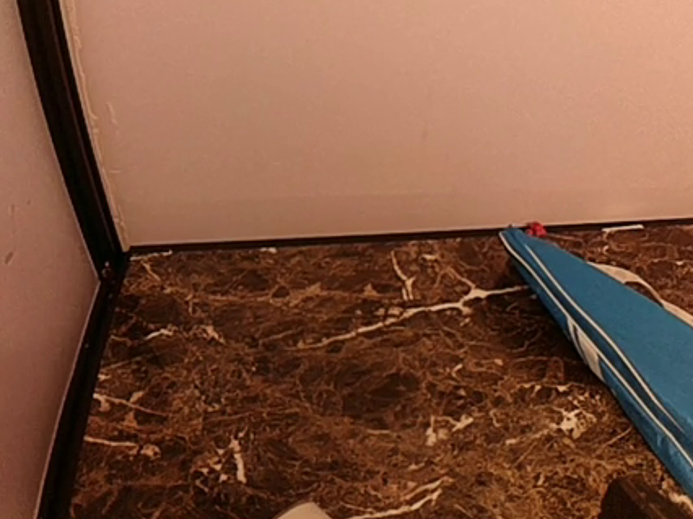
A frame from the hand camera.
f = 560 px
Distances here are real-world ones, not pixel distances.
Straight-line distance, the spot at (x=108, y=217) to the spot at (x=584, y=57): 533 millimetres.
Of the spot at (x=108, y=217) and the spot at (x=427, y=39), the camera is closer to the spot at (x=427, y=39).
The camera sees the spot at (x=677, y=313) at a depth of 500 millimetres.
